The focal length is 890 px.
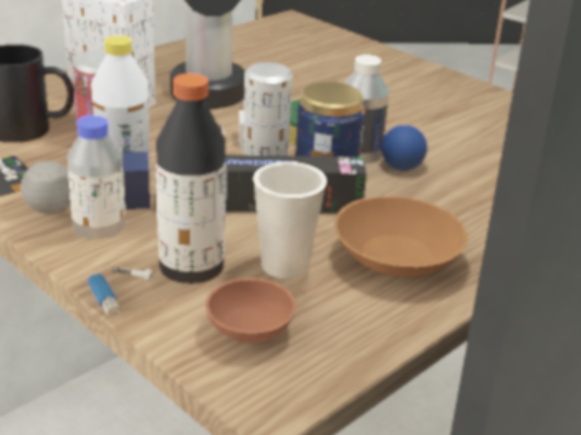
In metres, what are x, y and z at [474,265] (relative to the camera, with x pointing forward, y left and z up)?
(0.920, -0.189, -0.049)

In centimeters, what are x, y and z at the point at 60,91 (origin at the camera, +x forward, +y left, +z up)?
(124.5, 32.3, 17.7)

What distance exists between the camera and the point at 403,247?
0.936m

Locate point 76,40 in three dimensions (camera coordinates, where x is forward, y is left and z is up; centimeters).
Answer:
(115.3, 27.9, 23.1)

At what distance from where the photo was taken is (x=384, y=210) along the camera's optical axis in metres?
0.962

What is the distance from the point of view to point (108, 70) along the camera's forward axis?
96.5cm

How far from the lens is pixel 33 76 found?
3.528ft

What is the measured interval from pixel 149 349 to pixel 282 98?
344 mm

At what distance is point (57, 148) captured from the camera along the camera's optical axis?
109.8 centimetres

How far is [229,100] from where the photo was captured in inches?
47.93

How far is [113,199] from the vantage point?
0.912 meters

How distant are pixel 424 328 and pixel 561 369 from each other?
0.287 m

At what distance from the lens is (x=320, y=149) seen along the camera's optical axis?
3.339 feet

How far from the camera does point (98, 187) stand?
0.896 m
